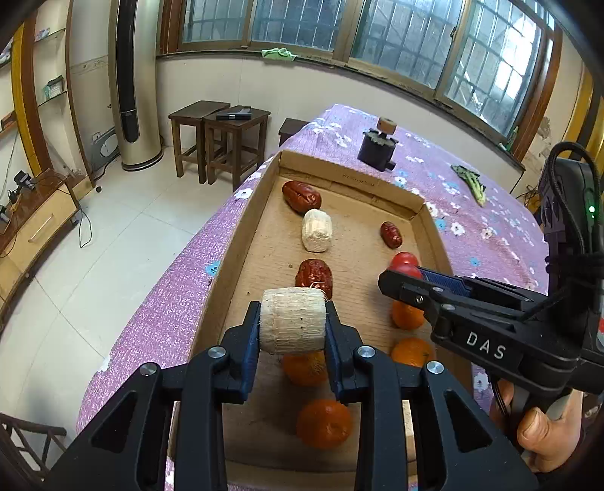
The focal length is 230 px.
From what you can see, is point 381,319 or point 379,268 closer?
point 381,319

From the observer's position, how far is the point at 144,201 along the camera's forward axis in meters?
1.26

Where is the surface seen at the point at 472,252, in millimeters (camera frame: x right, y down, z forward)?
(284, 8, 282)

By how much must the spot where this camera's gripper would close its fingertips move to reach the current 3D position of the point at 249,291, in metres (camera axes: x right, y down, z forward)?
(-0.031, -0.001, 0.043)

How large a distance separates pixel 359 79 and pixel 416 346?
4.500 feet

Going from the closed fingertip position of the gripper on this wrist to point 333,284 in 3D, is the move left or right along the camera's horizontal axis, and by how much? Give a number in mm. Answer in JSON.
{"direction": "right", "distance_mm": 37}

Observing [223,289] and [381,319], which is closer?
[223,289]

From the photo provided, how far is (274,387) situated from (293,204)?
0.549 feet

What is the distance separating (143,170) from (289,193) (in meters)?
1.76

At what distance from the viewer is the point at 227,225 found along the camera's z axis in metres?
0.22

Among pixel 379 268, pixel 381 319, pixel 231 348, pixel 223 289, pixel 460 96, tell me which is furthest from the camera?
pixel 460 96

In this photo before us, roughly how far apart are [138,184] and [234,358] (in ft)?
5.68

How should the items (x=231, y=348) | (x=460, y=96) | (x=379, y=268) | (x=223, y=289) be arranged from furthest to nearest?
(x=460, y=96)
(x=379, y=268)
(x=223, y=289)
(x=231, y=348)

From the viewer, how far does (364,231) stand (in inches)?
9.89

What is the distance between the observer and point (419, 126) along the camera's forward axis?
107.5 cm

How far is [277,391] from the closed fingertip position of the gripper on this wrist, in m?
0.06

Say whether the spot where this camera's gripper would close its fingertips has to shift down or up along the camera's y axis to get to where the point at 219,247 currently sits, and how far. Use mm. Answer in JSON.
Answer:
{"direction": "up", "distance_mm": 35}

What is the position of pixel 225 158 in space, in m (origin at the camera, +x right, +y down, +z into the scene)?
(-0.439, -0.602, 1.450)

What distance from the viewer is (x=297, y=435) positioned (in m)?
0.11

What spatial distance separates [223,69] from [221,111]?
363mm

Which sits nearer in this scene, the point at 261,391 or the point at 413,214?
the point at 261,391

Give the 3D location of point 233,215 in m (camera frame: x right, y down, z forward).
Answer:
(-0.058, -0.033, 0.232)

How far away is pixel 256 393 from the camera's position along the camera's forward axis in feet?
0.42

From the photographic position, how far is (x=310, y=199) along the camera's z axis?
0.723ft

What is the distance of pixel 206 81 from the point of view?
48.90 inches

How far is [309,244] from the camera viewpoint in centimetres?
20.3

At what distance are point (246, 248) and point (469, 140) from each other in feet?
4.96
